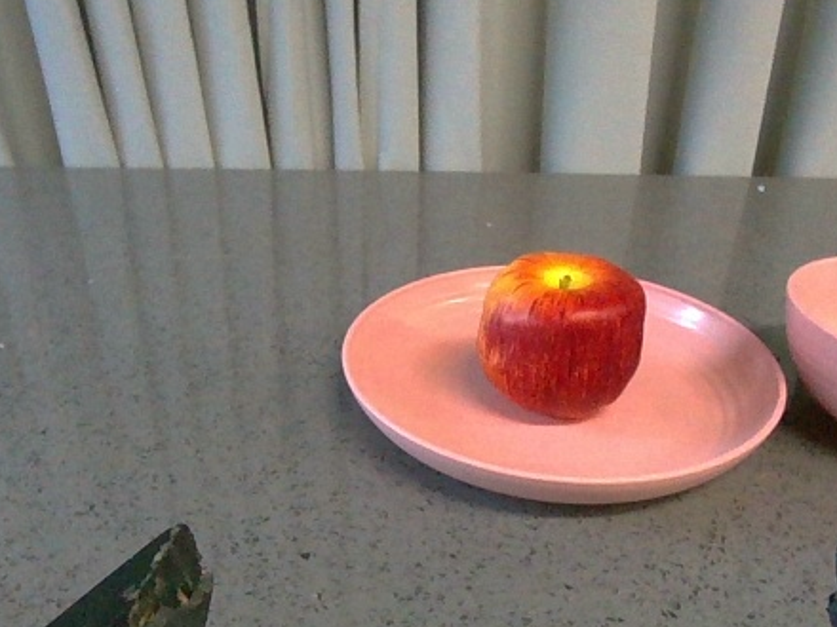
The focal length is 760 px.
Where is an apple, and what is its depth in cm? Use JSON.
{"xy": [562, 318], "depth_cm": 29.8}
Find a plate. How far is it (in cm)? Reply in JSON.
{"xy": [700, 403], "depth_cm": 34.9}
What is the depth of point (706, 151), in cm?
71.0
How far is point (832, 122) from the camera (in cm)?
69.0
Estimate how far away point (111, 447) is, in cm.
32.3
